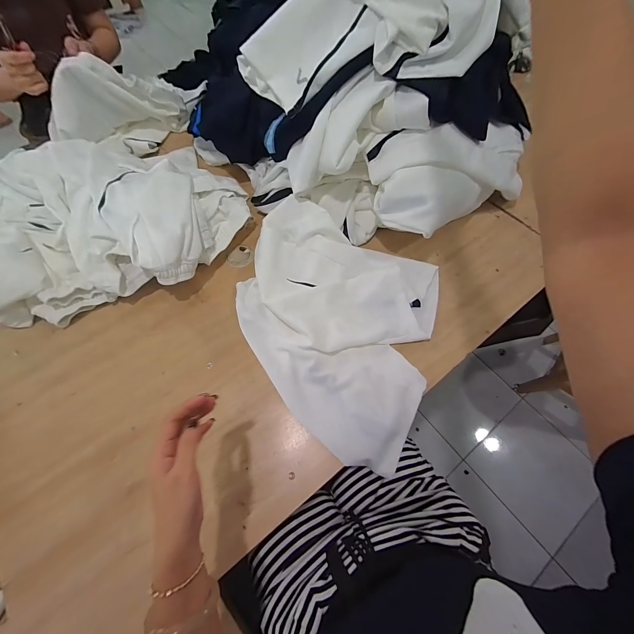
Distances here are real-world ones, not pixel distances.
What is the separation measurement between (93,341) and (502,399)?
4.774ft

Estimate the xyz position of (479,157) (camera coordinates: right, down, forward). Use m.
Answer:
(0.341, -0.337, 0.607)

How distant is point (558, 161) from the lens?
0.748 feet

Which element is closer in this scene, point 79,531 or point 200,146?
point 79,531

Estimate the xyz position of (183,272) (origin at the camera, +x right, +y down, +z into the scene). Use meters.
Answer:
(-0.274, -0.092, 0.591)

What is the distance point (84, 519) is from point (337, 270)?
60.0 centimetres

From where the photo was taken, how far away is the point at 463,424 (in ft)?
4.064

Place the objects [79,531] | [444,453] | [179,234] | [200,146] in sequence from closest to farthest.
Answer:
1. [79,531]
2. [179,234]
3. [200,146]
4. [444,453]

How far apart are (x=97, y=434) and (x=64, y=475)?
6.7 centimetres

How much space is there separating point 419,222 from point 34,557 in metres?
0.825

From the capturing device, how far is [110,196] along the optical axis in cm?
60.1

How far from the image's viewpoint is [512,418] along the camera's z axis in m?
1.266

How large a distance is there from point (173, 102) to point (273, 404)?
0.899 m

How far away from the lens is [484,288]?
0.620 meters

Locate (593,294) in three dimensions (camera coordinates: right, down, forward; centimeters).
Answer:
(19.4, -1.6, 20.2)

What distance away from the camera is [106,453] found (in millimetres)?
488

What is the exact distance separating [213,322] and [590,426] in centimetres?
59.0

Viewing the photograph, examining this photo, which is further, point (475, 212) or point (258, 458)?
point (475, 212)

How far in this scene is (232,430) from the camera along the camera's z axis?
516 mm

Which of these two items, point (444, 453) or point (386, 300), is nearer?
point (386, 300)

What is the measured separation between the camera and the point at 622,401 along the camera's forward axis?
7.25 inches

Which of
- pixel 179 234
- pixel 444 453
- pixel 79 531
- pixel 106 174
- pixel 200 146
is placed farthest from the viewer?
pixel 444 453

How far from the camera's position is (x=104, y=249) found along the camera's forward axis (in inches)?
22.85
